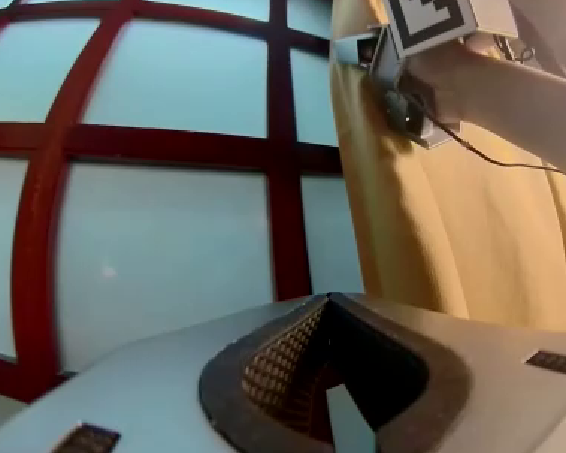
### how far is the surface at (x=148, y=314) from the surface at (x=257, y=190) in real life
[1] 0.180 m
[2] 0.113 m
[1] 0.180 m

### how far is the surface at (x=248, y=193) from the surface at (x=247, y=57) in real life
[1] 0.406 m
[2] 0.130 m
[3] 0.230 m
[3] 0.230 m

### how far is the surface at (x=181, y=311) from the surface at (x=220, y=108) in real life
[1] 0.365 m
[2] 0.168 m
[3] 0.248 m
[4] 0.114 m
[3] 0.248 m

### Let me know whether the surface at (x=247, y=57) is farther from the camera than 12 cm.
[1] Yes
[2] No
[1] Yes

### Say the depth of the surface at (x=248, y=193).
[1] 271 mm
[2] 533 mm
[1] 271 mm

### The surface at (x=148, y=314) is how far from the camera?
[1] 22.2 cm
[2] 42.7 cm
[1] 22.2 cm

